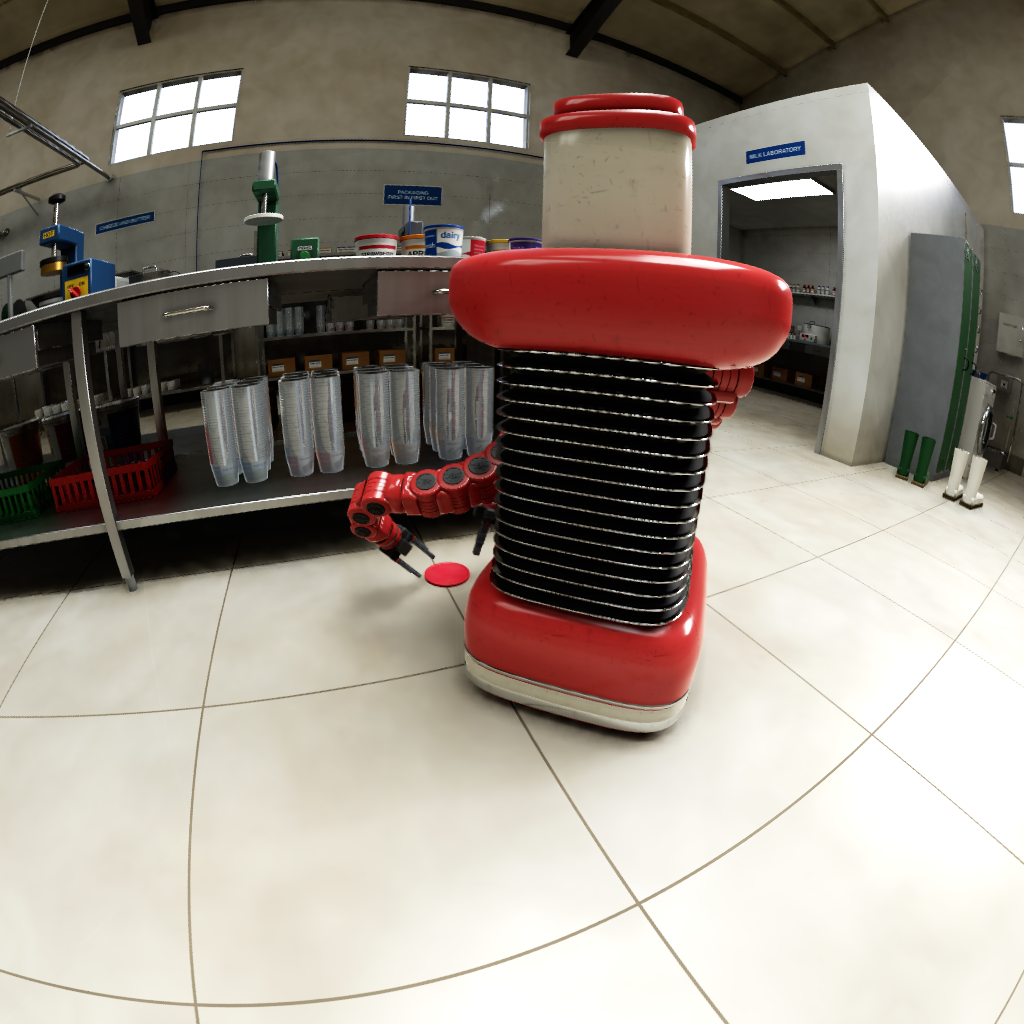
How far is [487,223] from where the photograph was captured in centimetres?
500.1

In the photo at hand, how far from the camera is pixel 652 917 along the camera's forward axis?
1.491 feet

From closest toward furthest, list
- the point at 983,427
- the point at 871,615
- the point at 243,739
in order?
the point at 243,739, the point at 871,615, the point at 983,427

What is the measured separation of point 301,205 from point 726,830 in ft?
19.42

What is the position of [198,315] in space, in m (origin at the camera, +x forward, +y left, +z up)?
(0.917, 0.774, 0.485)

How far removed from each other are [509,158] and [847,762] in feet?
20.99

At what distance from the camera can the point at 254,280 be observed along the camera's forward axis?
94.4 centimetres

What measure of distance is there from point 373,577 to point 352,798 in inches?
28.09

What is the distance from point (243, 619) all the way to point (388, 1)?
7.00 metres

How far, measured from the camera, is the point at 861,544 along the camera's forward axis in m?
1.53

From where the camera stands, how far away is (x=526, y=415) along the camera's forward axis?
2.220ft

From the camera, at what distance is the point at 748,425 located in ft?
11.77

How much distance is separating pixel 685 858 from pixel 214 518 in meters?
1.84

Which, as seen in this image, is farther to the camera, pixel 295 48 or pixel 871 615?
pixel 295 48

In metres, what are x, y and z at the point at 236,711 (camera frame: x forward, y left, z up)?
(0.768, 0.546, -0.396)

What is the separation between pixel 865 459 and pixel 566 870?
3361 mm

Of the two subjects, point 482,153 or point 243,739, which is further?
point 482,153

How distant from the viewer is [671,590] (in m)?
0.70

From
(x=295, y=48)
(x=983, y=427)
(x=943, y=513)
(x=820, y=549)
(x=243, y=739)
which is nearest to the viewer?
(x=243, y=739)

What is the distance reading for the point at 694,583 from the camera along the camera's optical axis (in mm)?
840

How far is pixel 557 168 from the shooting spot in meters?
0.56

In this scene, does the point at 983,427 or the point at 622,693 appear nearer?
the point at 622,693

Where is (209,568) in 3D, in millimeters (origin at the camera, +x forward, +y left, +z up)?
(1257, 943, -176)
